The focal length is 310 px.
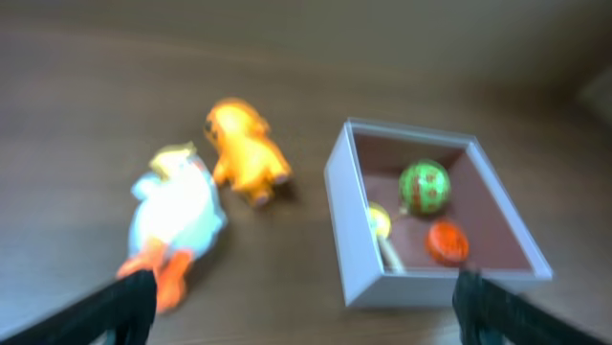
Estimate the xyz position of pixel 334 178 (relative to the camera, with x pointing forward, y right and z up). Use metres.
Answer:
(0.403, 0.035, -0.007)

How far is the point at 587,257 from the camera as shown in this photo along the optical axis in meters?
0.463

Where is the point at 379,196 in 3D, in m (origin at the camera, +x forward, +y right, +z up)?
(0.442, 0.103, -0.033)

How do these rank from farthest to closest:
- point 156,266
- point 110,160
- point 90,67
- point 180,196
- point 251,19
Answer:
point 251,19
point 90,67
point 110,160
point 180,196
point 156,266

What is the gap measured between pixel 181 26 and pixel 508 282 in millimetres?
602

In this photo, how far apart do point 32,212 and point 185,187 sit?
0.166 meters

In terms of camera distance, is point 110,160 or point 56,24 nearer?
point 110,160

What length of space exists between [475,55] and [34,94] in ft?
2.749

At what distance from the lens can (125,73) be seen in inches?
19.66

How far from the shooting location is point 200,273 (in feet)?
1.036

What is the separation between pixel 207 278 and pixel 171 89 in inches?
12.82

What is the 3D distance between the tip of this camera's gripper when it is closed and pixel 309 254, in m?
0.271

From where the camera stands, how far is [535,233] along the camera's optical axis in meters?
0.472

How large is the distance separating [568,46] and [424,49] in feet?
1.292

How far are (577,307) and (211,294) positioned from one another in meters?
0.455

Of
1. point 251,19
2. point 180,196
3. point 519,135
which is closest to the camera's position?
point 180,196

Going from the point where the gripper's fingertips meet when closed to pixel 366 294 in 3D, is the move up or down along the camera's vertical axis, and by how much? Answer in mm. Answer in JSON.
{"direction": "down", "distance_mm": 83}

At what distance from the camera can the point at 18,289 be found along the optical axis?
0.886ft

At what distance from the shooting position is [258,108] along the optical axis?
1.700 feet

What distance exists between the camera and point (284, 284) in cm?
32.9

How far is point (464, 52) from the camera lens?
704 millimetres

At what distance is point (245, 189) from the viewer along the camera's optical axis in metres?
0.350

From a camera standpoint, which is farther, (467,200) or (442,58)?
(442,58)

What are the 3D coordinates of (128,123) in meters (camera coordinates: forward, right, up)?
(0.431, -0.249, 0.070)

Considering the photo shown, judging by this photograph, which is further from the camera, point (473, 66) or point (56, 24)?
point (473, 66)

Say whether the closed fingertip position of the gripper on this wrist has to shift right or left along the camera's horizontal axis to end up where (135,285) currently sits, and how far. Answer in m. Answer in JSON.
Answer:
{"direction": "left", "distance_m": 0.045}

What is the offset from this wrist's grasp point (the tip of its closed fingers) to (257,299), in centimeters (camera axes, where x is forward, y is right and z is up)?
(21.7, -4.8, -9.3)
